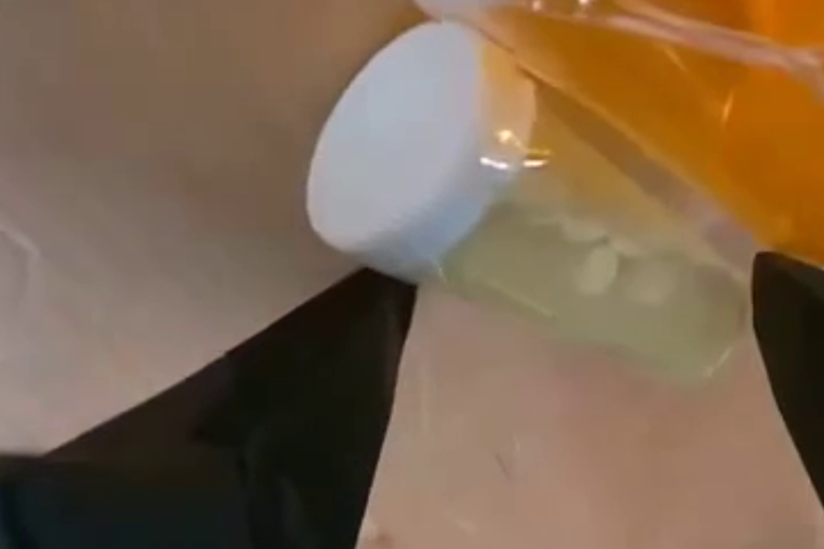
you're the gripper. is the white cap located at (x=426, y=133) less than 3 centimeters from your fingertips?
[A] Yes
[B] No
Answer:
B
